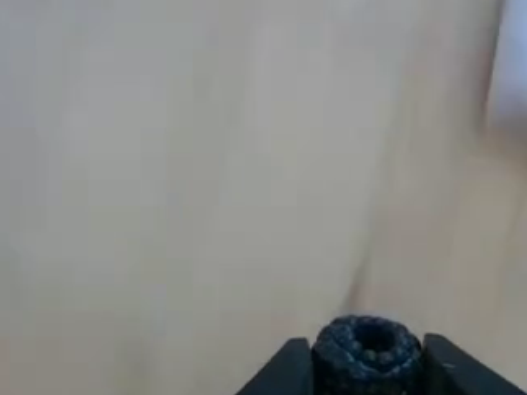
The separation between the fingertips and the small dark berry measures 1.2 centimetres.
